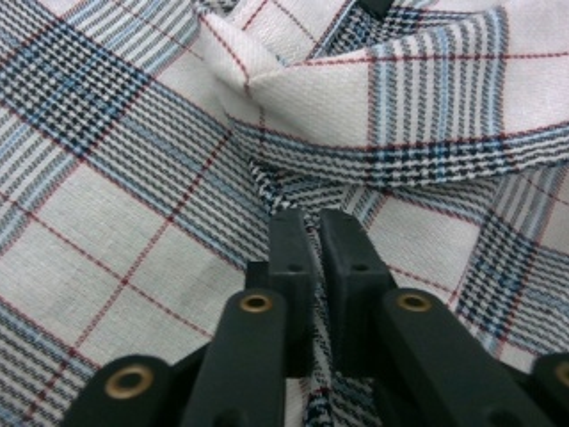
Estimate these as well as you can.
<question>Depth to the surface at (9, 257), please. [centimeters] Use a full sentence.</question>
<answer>The surface at (9, 257) appears at a camera distance of 13.1 centimeters.</answer>
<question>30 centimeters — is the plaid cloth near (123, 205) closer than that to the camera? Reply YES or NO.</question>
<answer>YES.</answer>
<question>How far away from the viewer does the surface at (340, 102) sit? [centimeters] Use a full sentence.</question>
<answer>The z-distance from the camera to the surface at (340, 102) is 13.0 centimeters.</answer>
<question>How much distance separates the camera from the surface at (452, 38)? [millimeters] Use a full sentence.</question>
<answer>In camera coordinates, the surface at (452, 38) has a depth of 134 millimeters.</answer>
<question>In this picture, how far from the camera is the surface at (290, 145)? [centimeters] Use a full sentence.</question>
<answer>The range from the camera to the surface at (290, 145) is 12.3 centimeters.</answer>
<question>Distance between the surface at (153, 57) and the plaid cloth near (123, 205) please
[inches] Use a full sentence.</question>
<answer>The surface at (153, 57) and the plaid cloth near (123, 205) sit about 2.5 inches from each other.</answer>
